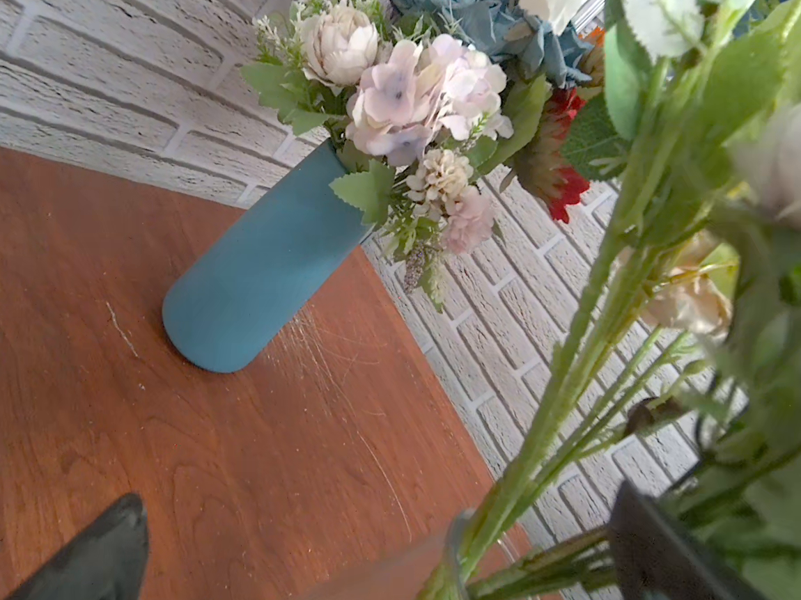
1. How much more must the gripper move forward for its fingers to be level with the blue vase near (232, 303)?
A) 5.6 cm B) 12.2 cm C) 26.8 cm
C)
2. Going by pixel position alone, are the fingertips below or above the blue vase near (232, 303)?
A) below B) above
A)
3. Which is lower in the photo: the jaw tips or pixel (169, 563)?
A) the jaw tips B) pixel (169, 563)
B)
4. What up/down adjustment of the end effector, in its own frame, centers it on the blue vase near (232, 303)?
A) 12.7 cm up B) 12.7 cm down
B)
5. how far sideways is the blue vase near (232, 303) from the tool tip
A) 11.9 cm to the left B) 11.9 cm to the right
A)
